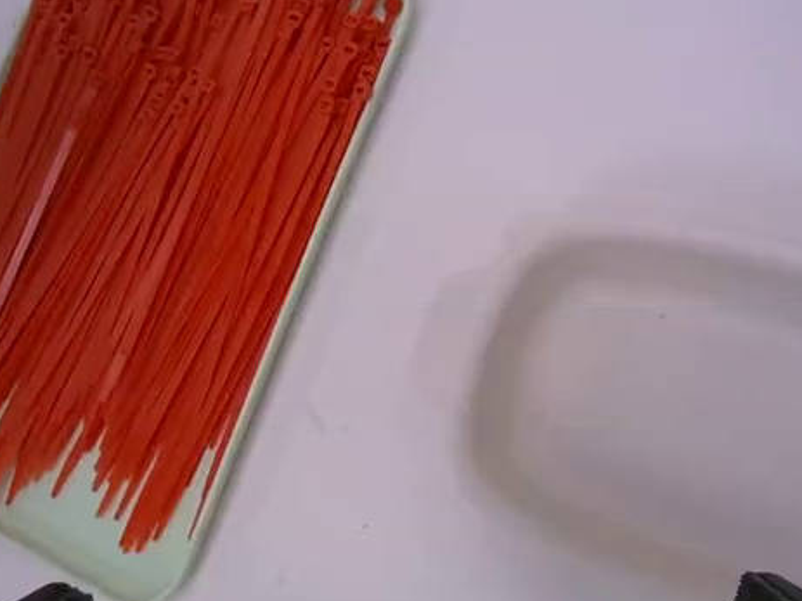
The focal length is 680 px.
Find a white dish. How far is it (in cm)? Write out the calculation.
Location: (716, 404)
Edges: (693, 587), (744, 243)
Size in pixels = √((744 − 693)² + (587 − 243)²) = 348 px
Physical size ≈ 15.4 cm
Depth = focal length × physical size ÷ size in pixels = 680 × 15.4 ÷ 348 = 30.1 cm
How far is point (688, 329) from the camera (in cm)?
30.7
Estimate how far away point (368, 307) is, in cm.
35.2
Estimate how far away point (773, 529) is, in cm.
28.4
